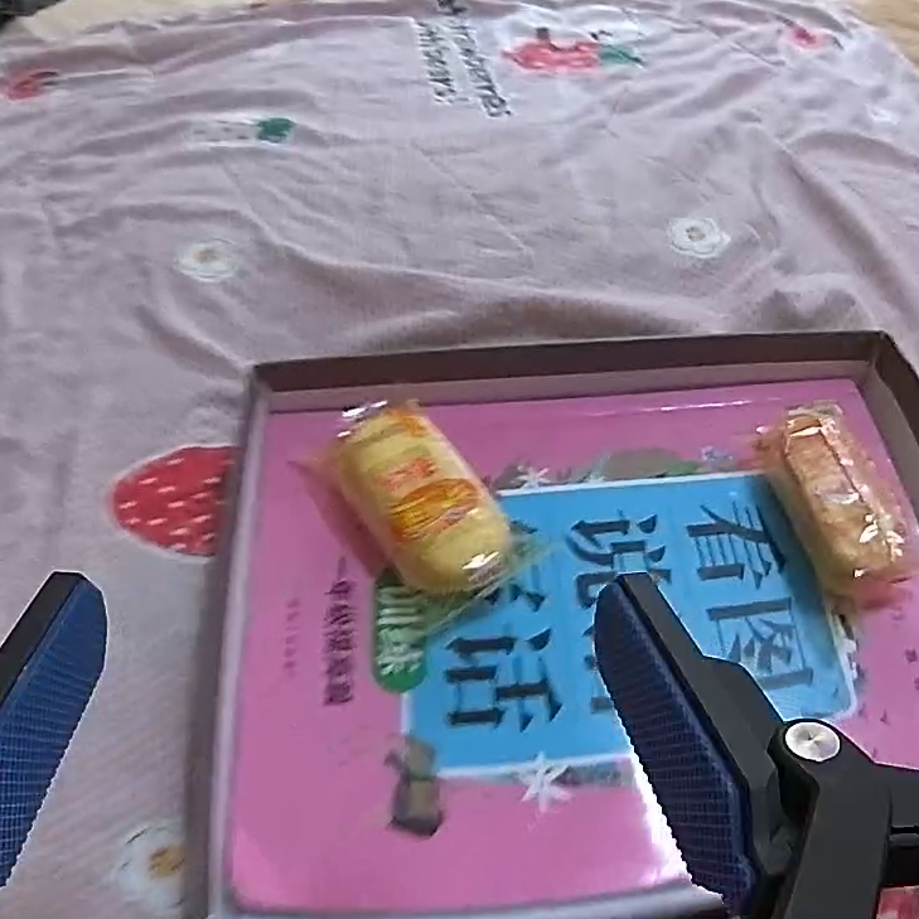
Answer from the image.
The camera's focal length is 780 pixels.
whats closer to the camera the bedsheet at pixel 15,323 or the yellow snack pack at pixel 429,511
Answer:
The yellow snack pack is in front.
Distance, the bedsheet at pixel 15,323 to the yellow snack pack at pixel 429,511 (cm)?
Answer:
That's roughly 26.8 cm.
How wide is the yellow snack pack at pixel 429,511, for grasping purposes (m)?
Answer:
Just about 0.045 m.
